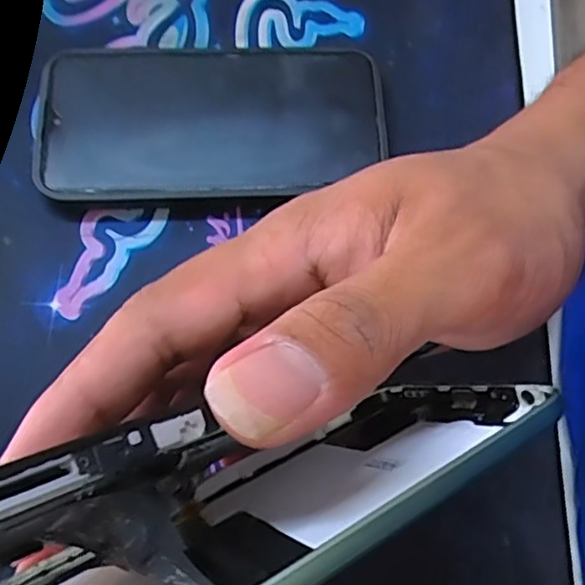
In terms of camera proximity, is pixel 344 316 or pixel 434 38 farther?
pixel 434 38

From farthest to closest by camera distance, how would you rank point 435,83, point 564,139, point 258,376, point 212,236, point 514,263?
1. point 435,83
2. point 212,236
3. point 564,139
4. point 514,263
5. point 258,376

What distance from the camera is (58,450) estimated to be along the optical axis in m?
0.098

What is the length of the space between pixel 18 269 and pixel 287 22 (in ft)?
0.586

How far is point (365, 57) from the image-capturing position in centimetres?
29.9

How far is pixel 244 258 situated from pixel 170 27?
0.211 meters

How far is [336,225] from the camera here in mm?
152

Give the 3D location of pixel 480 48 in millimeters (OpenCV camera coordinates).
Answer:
(97, -125, 321)

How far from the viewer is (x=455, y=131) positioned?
0.302 meters

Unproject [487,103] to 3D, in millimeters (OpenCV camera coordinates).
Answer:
(96, -94, 308)

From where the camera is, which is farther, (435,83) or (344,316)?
(435,83)

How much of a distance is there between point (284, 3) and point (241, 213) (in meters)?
0.120

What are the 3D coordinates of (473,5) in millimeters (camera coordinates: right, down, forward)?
(95, -151, 328)

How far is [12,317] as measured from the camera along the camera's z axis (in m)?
0.266

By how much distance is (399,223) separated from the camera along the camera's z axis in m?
0.147

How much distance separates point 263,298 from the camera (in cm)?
15.3

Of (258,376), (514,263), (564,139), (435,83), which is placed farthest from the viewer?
(435,83)

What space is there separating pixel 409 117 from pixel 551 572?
209mm

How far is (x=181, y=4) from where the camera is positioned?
0.320 meters

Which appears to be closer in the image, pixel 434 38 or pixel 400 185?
pixel 400 185

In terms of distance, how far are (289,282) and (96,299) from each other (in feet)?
0.473

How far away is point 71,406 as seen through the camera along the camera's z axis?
0.460ft

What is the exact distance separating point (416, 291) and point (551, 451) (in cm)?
17.0
